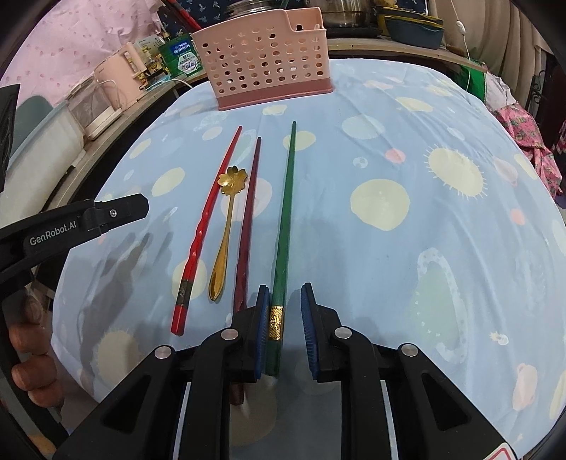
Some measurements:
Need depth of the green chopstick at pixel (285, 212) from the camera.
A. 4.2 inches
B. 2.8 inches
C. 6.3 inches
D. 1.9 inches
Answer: C
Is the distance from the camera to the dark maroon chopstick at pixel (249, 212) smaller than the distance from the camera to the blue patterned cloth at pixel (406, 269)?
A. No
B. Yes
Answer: A
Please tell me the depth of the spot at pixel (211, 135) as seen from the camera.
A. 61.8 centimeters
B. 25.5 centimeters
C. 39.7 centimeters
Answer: B
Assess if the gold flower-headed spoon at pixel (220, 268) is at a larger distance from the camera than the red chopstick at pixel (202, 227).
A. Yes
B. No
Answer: B
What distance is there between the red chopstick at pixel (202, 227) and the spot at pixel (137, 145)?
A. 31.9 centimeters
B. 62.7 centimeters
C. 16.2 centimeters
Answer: A
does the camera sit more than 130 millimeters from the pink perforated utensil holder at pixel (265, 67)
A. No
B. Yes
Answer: B
